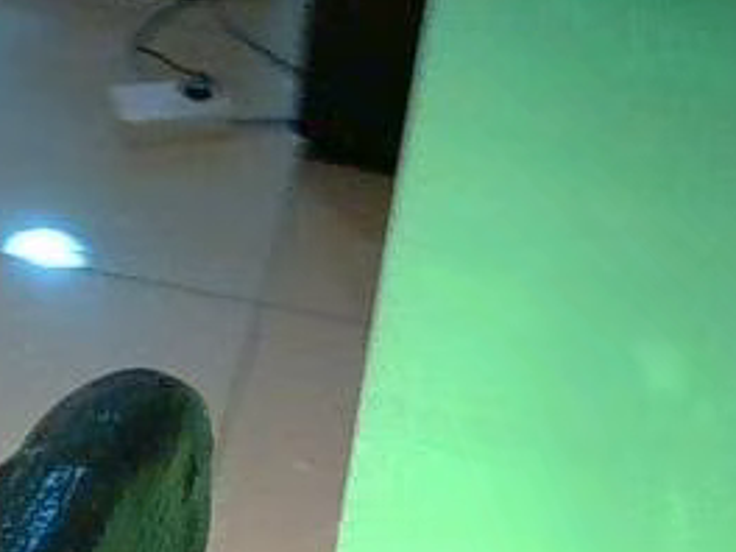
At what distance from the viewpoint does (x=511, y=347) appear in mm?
390

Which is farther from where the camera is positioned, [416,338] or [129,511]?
[416,338]

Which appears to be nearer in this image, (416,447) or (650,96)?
(416,447)

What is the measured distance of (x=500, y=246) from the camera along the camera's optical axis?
1.407 feet

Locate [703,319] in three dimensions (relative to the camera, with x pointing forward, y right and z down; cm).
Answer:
(41.8, 12.6, 1.6)

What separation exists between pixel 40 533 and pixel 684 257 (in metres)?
0.402

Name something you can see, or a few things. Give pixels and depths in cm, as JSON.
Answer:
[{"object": "green bench", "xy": [673, 232], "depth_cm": 45.5}]

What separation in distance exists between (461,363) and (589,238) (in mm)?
95

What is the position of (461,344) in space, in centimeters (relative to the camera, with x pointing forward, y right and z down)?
(38.7, 3.2, 2.4)

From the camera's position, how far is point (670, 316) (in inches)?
16.38

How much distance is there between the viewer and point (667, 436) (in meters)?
0.370

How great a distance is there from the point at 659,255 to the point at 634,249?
0.010m

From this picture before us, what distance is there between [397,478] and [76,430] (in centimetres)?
26.0

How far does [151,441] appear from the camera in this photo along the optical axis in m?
0.089

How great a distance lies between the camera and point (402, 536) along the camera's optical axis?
0.326 m

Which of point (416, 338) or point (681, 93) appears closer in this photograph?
point (416, 338)

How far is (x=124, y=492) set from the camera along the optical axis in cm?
8.1

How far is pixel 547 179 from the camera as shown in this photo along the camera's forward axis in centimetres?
46.7
